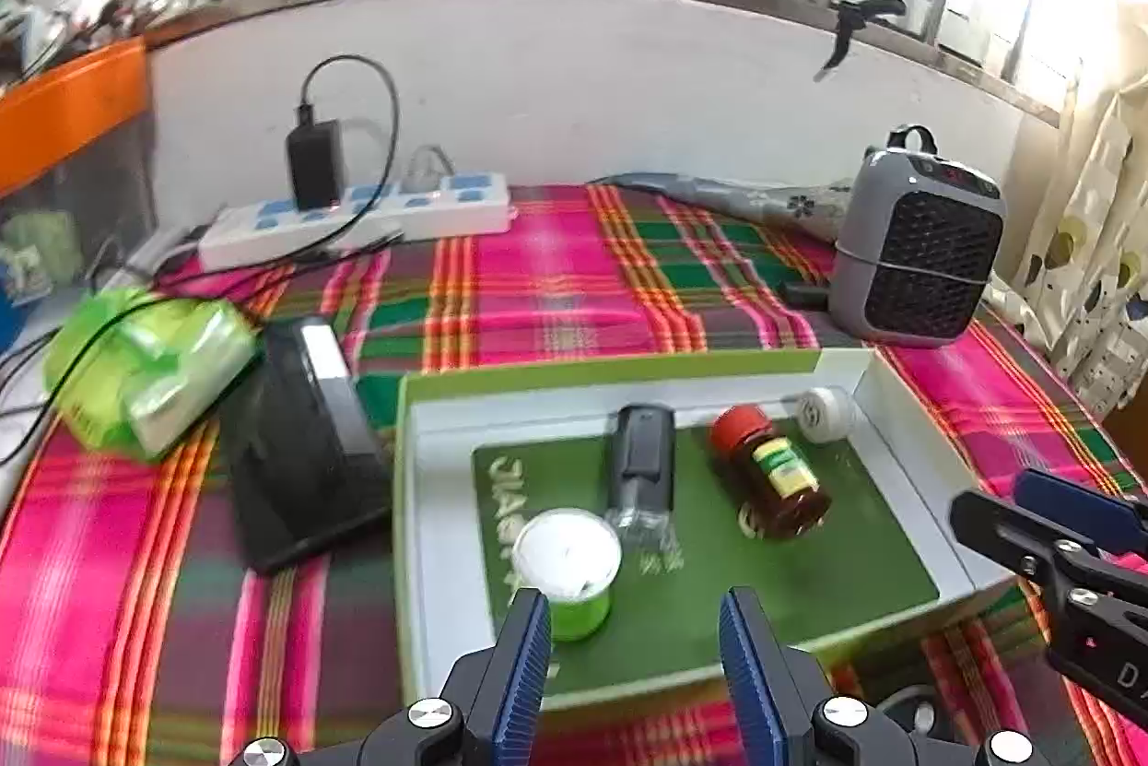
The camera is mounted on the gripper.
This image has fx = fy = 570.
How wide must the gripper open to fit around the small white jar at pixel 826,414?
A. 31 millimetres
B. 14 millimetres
A. 31 millimetres

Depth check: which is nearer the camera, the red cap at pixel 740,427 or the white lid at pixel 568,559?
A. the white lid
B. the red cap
A. the white lid

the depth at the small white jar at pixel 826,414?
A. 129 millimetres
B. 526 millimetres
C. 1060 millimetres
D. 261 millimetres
D. 261 millimetres

